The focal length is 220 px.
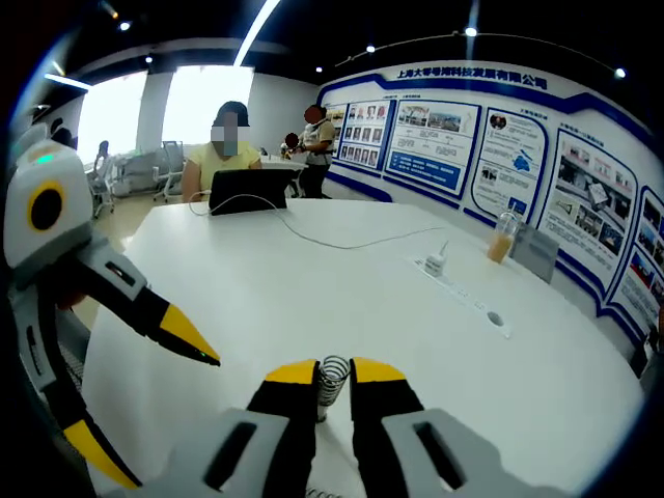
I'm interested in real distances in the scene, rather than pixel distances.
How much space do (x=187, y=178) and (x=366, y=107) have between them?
2948 millimetres

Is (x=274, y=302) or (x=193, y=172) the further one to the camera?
(x=193, y=172)

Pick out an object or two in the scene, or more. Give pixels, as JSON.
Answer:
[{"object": "spring", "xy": [332, 386]}]

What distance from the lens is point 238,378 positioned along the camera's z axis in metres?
0.16

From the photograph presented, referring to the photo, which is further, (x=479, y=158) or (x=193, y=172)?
(x=479, y=158)

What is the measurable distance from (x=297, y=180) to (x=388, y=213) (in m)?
1.69

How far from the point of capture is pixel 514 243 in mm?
1146

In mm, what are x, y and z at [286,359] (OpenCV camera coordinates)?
(-49, 103, 198)

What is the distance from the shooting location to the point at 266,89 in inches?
128.30

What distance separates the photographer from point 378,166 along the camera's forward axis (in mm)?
2797

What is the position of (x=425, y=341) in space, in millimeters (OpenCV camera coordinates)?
(117, 111, 251)

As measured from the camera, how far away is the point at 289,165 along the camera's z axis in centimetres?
200.3

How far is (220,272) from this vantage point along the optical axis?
29.8 centimetres

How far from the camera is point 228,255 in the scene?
344 mm

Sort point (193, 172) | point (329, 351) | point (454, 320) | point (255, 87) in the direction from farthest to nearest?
point (255, 87)
point (193, 172)
point (454, 320)
point (329, 351)

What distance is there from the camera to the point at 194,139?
3.08 m

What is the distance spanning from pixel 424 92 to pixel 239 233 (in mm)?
2710

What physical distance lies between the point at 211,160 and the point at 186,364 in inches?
37.38
